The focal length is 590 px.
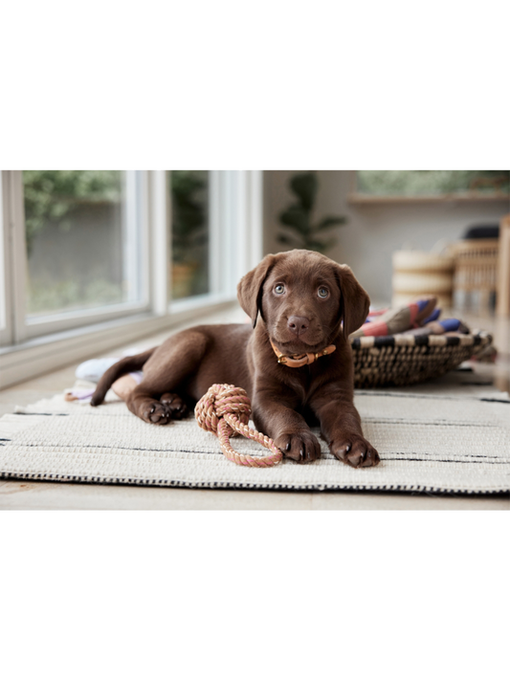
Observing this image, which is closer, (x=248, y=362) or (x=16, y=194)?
(x=248, y=362)

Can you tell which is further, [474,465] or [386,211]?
[386,211]

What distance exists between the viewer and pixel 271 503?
1.39 m

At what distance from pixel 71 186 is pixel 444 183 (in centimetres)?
813

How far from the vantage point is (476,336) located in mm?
2678

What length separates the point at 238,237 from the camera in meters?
8.88

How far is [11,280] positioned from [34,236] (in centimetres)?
58

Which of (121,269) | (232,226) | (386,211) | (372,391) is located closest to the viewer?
(372,391)

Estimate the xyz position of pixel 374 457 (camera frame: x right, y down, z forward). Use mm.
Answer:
(322, 316, 1596)

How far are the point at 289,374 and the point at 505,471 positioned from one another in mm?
687

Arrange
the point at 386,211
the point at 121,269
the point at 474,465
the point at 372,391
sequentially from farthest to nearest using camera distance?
the point at 386,211 > the point at 121,269 > the point at 372,391 > the point at 474,465

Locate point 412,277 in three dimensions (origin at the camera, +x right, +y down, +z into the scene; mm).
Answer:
(1977, -785, 7422)

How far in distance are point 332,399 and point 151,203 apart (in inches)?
149

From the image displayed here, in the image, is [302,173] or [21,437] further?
[302,173]

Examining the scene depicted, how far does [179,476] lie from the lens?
1.51m

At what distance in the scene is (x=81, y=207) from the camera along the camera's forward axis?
418 cm

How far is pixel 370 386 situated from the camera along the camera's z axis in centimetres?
276

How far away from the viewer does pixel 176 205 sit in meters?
6.12

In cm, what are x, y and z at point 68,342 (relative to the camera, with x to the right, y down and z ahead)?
(-111, 1, 351)

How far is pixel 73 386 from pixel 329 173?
8.97 metres

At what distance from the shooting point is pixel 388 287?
32.3 ft

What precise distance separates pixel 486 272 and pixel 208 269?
3.98m

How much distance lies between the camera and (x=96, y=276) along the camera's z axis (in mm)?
4516
